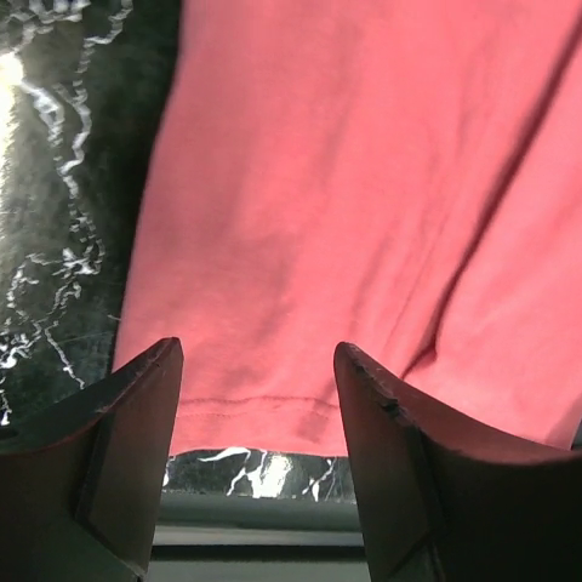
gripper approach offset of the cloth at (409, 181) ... 7cm
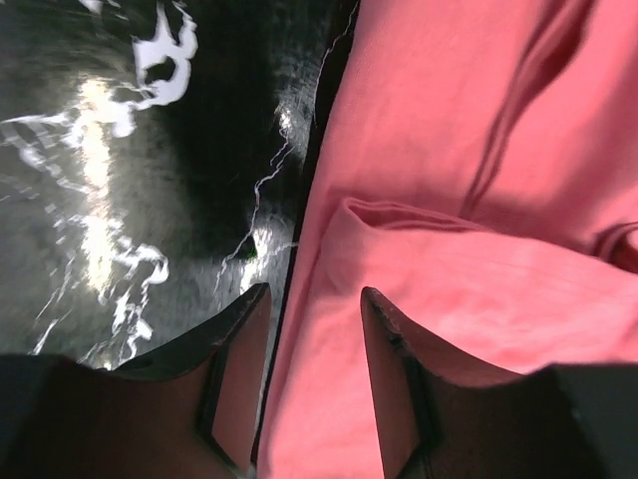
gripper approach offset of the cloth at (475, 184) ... 4cm
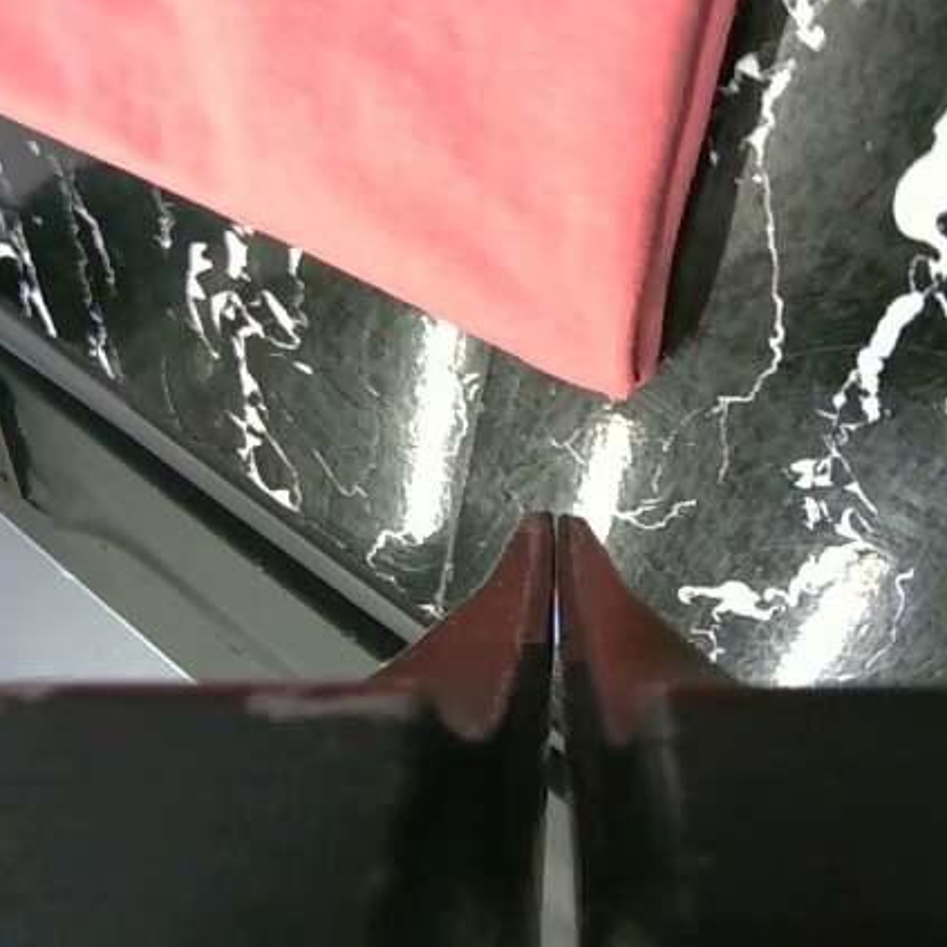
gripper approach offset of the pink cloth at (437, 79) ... 7cm
